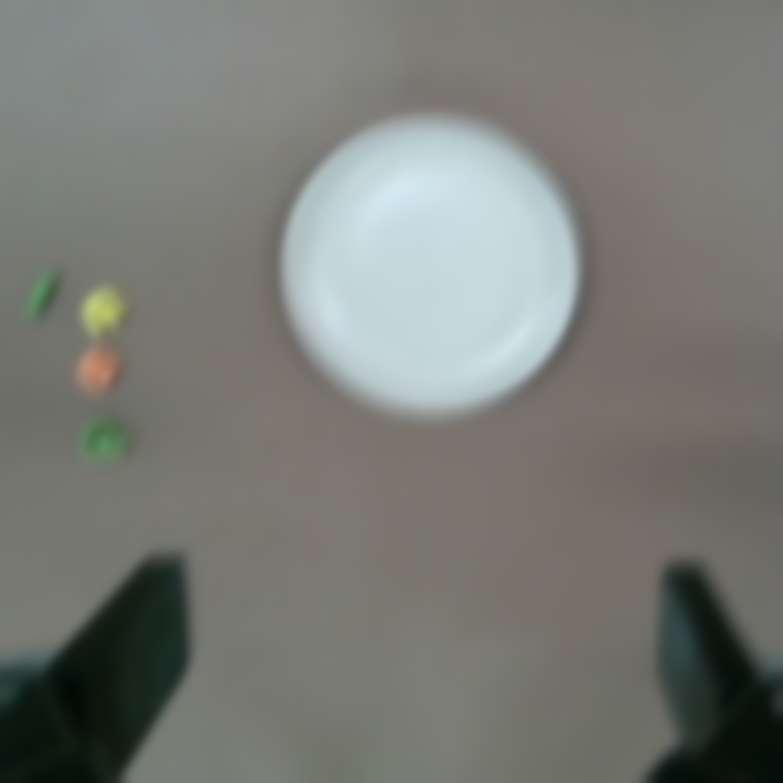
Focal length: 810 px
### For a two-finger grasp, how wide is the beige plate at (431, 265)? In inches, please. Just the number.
7.8

